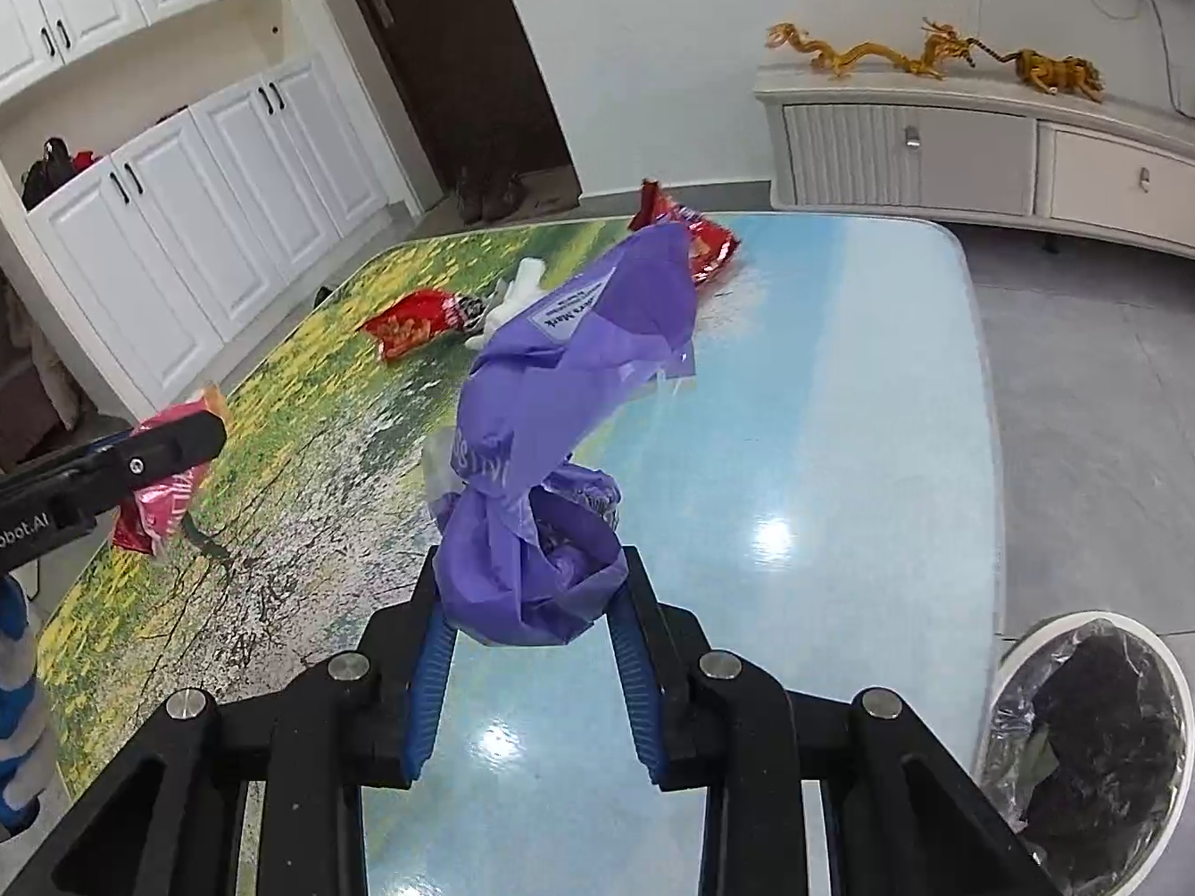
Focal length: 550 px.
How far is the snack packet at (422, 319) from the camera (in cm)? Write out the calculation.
Actual size ≈ 8.4 cm
Edges: (373, 336), (482, 299)
Size in the image = sqrt((482 - 373)^2 + (336 - 299)^2) = 115 px
Distance from the camera = focal length * actual size / size in the image = 550 * 8.4 / 115 = 40.2 cm
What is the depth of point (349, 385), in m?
0.398
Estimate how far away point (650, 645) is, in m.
0.081
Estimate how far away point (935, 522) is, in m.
0.169
